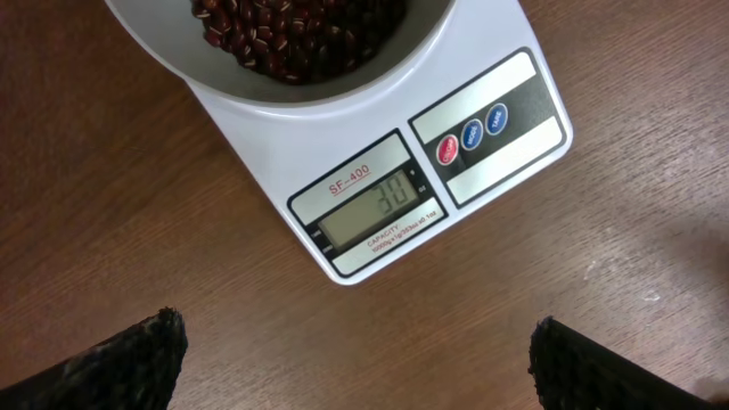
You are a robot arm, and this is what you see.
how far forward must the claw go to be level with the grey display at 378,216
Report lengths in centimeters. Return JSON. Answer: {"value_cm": 10.3}
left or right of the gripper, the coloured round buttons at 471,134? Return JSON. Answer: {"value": "right"}
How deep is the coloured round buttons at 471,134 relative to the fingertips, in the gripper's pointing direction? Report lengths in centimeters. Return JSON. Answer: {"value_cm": 11.5}
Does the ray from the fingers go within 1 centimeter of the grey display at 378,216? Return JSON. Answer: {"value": false}
